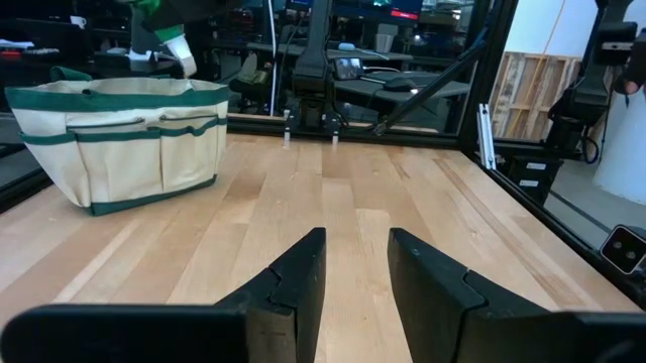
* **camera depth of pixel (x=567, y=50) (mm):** 3025
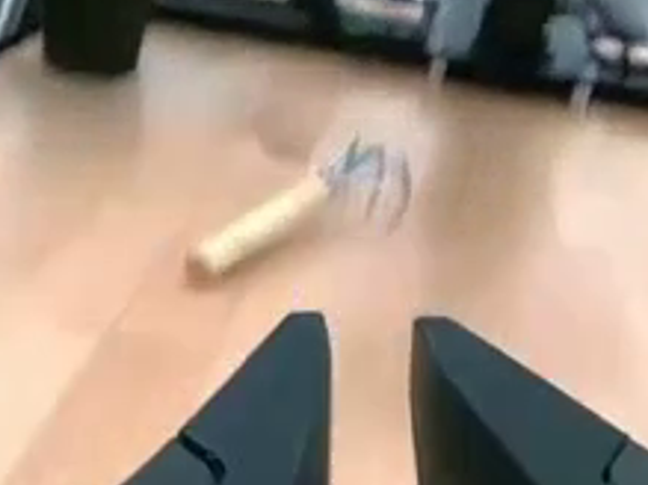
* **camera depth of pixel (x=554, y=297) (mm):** 462
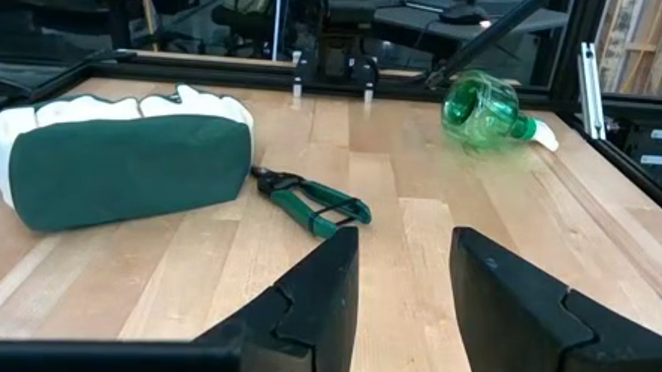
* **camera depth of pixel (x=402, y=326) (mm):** 322
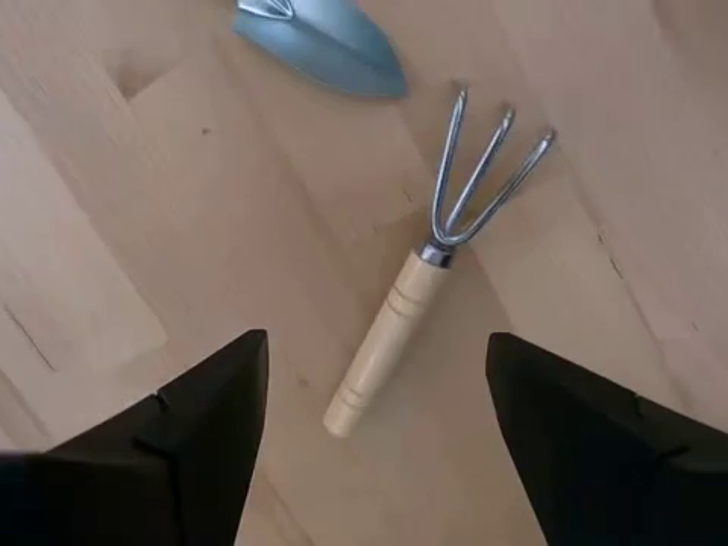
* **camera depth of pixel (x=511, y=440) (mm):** 97
